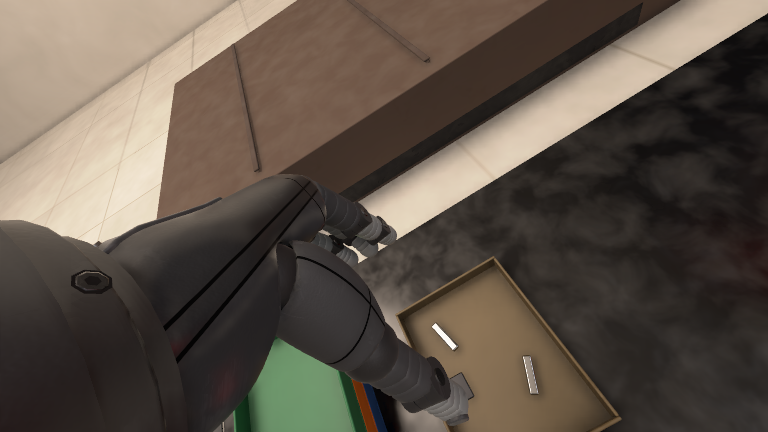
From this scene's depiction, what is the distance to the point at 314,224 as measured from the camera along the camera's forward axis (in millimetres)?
99

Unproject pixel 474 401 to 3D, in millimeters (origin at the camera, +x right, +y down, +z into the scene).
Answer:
(94, 192, 321)

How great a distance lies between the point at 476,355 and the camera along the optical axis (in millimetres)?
342

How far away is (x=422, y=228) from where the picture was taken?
1.505 ft

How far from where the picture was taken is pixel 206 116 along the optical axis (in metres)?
0.658

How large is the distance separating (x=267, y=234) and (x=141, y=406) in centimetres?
4.2

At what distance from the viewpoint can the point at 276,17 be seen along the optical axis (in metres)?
0.827

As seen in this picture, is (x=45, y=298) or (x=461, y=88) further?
(x=461, y=88)

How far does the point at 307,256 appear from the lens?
0.078 meters

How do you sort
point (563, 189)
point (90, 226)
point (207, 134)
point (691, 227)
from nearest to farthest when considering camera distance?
point (691, 227) < point (563, 189) < point (207, 134) < point (90, 226)

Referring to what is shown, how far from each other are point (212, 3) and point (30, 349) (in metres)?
2.183

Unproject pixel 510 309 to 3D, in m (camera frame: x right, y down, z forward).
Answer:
(0.144, 0.107, 0.354)

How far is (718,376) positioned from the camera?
10.50 inches

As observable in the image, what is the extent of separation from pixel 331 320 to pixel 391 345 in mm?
25

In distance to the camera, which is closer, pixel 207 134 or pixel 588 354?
pixel 588 354

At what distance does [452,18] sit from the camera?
0.490m

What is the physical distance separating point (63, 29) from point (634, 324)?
7.905ft

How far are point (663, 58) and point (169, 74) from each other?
5.790ft

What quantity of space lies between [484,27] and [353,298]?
49.0 cm

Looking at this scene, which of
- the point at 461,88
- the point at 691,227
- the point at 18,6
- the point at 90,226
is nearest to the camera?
the point at 691,227

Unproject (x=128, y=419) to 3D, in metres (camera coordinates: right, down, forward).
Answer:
(-0.029, 0.023, 0.035)

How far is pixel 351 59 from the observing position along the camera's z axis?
0.546 m

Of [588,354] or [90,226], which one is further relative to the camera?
[90,226]
